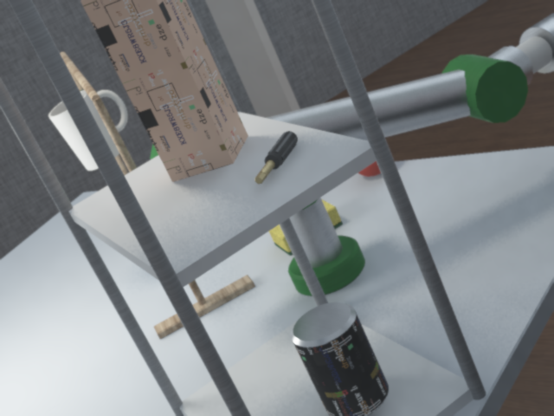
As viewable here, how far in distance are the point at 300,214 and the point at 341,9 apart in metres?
3.227

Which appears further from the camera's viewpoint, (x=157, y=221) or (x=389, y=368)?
(x=389, y=368)

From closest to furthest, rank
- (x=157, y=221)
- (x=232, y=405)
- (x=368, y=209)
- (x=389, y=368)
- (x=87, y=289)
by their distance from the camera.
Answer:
(x=232, y=405) < (x=157, y=221) < (x=389, y=368) < (x=368, y=209) < (x=87, y=289)

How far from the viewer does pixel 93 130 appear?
74.3cm

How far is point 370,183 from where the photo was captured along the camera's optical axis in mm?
1569

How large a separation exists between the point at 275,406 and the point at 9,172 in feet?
9.468

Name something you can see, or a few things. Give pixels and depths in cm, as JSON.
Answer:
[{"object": "screwdriver", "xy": [277, 154], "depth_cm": 92.0}]

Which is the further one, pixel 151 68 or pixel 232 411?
pixel 151 68

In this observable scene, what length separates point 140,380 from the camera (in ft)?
4.298

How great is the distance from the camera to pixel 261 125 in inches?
41.75

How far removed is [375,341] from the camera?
113.6 centimetres

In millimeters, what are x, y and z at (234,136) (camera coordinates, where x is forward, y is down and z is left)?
(1008, -76, 45)

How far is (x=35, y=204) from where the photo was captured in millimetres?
3836

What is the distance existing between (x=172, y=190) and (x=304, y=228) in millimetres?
330

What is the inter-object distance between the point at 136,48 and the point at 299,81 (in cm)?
340.9

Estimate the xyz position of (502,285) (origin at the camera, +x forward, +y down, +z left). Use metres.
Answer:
(1.156, 0.094, -0.274)

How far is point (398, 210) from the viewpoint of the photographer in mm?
902

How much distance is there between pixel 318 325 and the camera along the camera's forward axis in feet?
3.287
